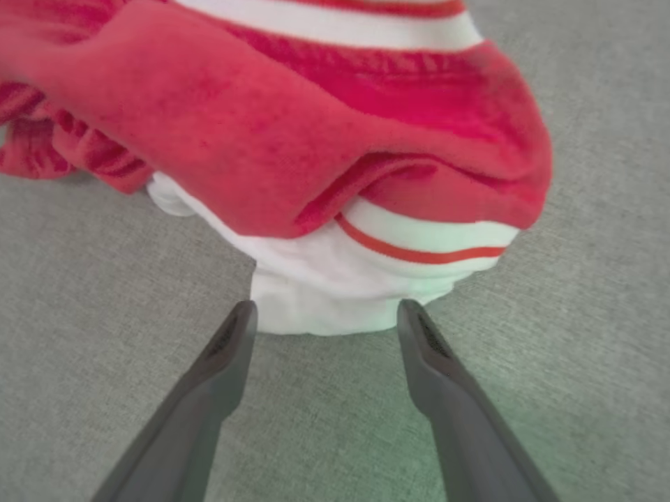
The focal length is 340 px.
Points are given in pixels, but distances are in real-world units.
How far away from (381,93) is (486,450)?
8.0cm

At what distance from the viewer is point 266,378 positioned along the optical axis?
128 mm

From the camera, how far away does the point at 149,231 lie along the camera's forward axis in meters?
0.145

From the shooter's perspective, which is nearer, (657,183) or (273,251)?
(273,251)

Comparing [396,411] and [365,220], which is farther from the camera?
[396,411]

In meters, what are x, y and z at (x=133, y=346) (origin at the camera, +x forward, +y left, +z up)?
(0.134, 0.080, -0.038)

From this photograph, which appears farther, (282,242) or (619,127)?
(619,127)

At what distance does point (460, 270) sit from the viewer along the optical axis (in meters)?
0.107

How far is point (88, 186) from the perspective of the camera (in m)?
0.151

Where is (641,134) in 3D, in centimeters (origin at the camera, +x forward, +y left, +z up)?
(15.5, -13.6, 5.2)

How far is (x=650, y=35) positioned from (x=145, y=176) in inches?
10.10

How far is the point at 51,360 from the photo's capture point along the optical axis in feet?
0.442

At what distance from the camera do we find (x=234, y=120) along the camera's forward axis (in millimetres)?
78

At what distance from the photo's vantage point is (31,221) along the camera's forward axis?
0.489ft

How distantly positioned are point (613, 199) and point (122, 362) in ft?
0.682

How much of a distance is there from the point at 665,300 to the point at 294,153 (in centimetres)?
15.0

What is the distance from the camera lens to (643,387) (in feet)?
0.409
